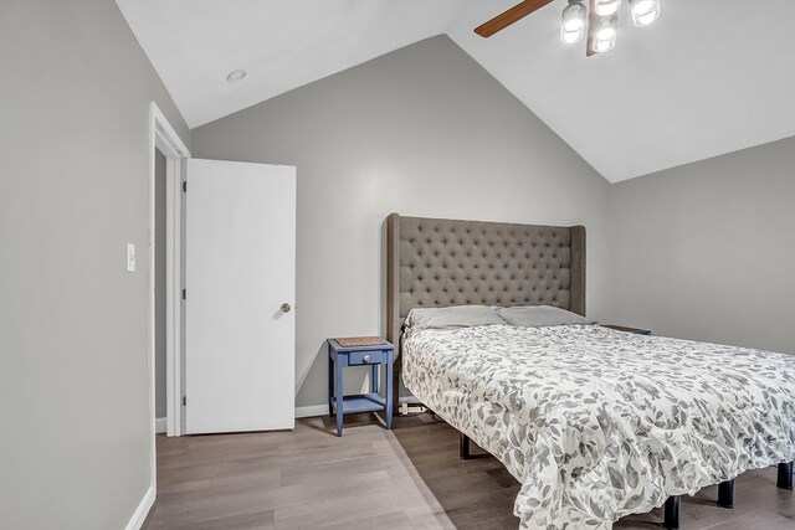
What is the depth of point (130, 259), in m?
1.76
